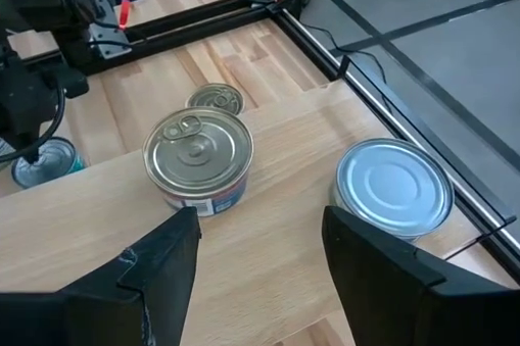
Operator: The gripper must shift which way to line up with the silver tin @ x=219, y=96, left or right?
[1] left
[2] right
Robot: 1
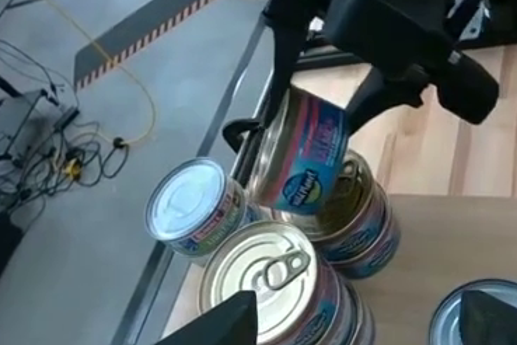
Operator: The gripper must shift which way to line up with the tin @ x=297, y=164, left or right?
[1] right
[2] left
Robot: 2
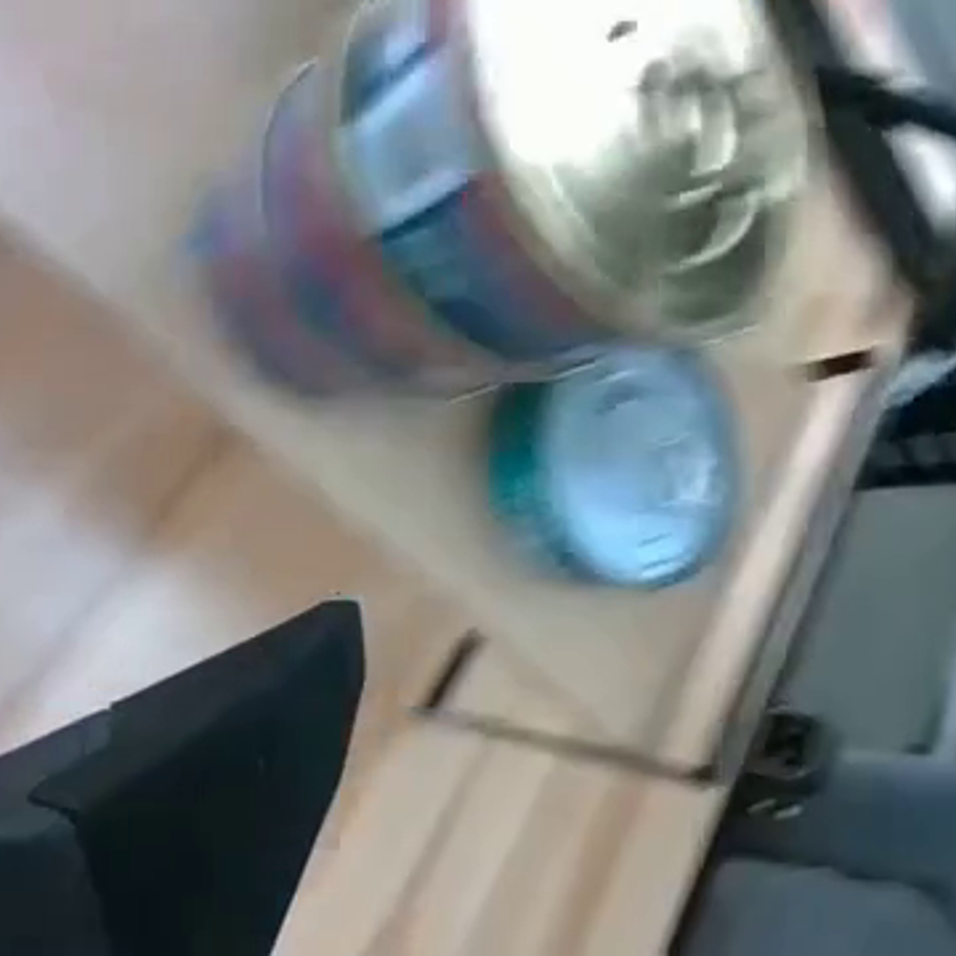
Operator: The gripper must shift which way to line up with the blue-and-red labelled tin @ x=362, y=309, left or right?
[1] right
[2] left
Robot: 2
